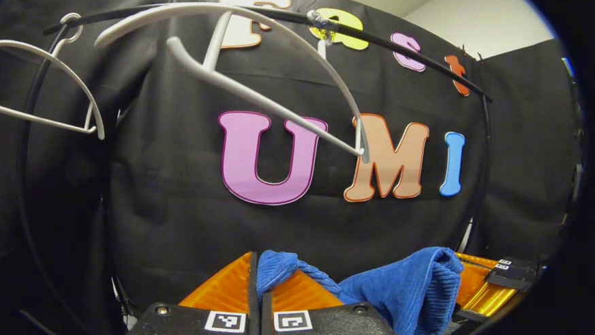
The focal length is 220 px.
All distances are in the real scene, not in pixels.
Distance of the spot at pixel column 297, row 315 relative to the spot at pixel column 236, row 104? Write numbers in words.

Five hundred eighty-eight millimetres.

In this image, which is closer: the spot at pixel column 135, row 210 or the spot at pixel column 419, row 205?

The spot at pixel column 135, row 210.

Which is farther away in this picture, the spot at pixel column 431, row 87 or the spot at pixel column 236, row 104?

The spot at pixel column 431, row 87.

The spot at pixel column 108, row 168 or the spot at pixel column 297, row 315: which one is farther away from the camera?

The spot at pixel column 108, row 168.

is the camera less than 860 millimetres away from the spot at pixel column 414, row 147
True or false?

True.

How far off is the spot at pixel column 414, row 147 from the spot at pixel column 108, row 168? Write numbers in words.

Nine hundred sixty-two millimetres.

